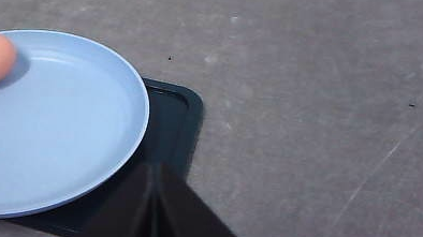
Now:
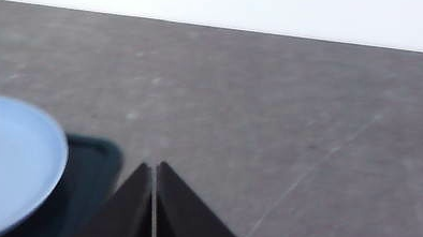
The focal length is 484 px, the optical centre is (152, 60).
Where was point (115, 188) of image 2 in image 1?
[198, 140]
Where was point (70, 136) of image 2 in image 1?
[147, 81]
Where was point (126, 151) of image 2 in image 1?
[206, 101]
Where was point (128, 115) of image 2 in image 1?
[206, 58]
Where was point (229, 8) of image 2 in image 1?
out of view
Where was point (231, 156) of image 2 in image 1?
[322, 111]
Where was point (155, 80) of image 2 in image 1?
[233, 19]
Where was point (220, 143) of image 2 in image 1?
[309, 96]
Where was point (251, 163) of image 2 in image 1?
[345, 121]
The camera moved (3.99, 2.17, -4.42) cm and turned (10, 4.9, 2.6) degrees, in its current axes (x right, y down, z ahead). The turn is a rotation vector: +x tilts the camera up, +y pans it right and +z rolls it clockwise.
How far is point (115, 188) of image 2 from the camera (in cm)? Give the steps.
Match in image 1: (198, 140)
Lens distortion: small
Corrected for the turn = (198, 140) rotated by (-10, -4.9, -2.6) degrees = (163, 228)
Disparity in x = 163 - 115 = 48 px
Pixels from centre = 163 - 152 = 11 px
Depth = (focal length * move right - pixels from centre * move ahead) / disparity = (484 * 3.99 - 11 * (-4.42)) / 48 = (1931.16 - (-48.62)) / 48 = 1979.78 / 48 = 41.2 cm
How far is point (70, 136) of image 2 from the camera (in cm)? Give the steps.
Match in image 1: (147, 81)
Lens distortion: small
Corrected for the turn = (147, 81) rotated by (-10, -4.9, -2.6) degrees = (108, 169)
Disparity in x = 108 - 70 = 38 px
Pixels from centre = 108 - 152 = -44 px
Depth = (focal length * move right - pixels from centre * move ahead) / disparity = (484 * 3.99 - (-44) * (-4.42)) / 38 = (1931.16 - 194.48) / 38 = 1736.68 / 38 = 45.7 cm
